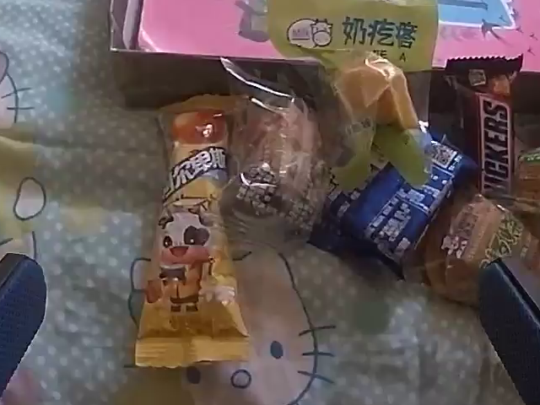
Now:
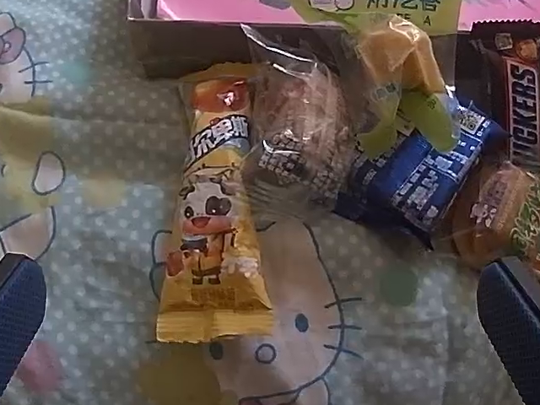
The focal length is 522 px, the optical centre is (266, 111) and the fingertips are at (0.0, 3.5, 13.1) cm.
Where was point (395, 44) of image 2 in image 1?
[370, 81]
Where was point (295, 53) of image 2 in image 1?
[273, 88]
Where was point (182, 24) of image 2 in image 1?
[163, 56]
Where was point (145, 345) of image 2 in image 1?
[123, 369]
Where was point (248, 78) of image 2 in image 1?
[226, 110]
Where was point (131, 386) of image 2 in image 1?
out of view
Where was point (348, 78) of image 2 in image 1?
[324, 113]
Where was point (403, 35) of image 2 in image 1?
[379, 71]
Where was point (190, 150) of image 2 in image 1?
[169, 180]
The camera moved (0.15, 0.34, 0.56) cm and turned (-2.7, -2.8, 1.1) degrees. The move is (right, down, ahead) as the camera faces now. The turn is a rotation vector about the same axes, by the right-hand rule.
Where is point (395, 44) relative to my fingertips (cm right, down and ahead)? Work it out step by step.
Same point in image 1: (370, 81)
Lens distortion: small
Corrected for the turn = (370, 81) rotated by (2.7, 2.8, -1.1) degrees = (396, 53)
Shift in y = 53 - 44 = 9 px, too small to triangulate
Estimated depth ≈ 19.0 cm
Right of the camera = (x - centre x) · depth / focal length = (395 - 266) · 19.0 / 522 = 4.7 cm
Down from the camera = (y - centre y) · depth / focal length = (44 - 111) · 19.0 / 522 = -2.4 cm
Offset = (right, down, depth) - fingertips = (4.7, -2.4, 19.0) - (0.0, 3.5, 13.1) = (4.7, -5.9, 5.9) cm
Between the fingers? no
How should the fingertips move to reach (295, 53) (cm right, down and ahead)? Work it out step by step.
Same point in image 1: (273, 88)
Lens distortion: small
Corrected for the turn = (273, 88) rotated by (2.7, 2.8, -1.1) degrees = (298, 63)
Shift in y = 63 - 53 = 10 px
Pixels from centre = 63 - 111 = -48 px
Depth = (focal length · move down - pixels from centre · move ahead) / shift = (522 · 0.34 - (-48) · 0.56) / 10 = (177.48 - (-26.88)) / 10 = 204.36 / 10 = 20.4 cm
Right of the camera = (x - centre x) · depth / focal length = (295 - 266) · 20.4 / 522 = 1.1 cm
Down from the camera = (y - centre y) · depth / focal length = (53 - 111) · 20.4 / 522 = -2.3 cm
Offset = (right, down, depth) - fingertips = (1.1, -2.3, 20.4) - (0.0, 3.5, 13.1) = (1.1, -5.8, 7.3) cm
Between the fingers? no
